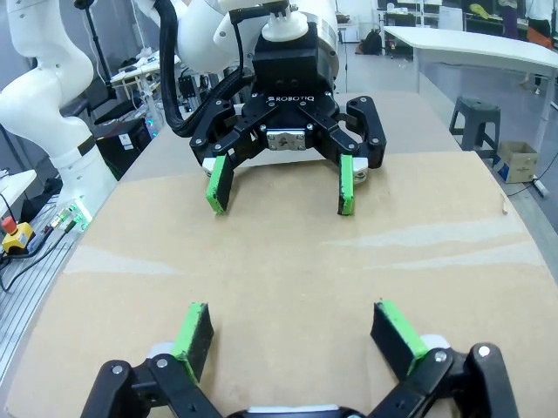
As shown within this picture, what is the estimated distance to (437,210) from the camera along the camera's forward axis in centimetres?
19.3

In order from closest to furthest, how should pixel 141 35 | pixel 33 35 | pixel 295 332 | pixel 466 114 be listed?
pixel 295 332
pixel 33 35
pixel 466 114
pixel 141 35

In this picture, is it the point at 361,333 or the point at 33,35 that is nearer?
the point at 361,333

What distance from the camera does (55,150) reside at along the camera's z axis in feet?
1.723

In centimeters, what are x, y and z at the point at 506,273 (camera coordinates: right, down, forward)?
(12.7, 3.2, 14.3)

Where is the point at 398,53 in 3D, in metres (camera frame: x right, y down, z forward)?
(1.597, -2.175, 3.646)

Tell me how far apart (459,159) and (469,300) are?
0.506ft

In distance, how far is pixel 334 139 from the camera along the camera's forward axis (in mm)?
222

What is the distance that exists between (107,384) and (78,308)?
0.117 m

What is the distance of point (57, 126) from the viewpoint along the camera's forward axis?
0.500 meters

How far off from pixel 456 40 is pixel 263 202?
1.395m

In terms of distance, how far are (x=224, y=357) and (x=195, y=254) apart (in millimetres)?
86

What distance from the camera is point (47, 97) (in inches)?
18.25

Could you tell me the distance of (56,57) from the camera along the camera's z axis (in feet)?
1.541

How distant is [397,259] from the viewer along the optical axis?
0.555ft

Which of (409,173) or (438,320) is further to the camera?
(409,173)

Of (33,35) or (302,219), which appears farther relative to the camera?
(33,35)

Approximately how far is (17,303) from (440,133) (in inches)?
35.38

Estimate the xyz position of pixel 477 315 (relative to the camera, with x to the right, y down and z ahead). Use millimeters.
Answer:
(98, 50, 130)

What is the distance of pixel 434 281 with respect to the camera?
152 millimetres

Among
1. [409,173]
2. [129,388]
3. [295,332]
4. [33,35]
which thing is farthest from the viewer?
[33,35]

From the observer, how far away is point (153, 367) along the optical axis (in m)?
0.087

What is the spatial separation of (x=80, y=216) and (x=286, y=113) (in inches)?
23.65
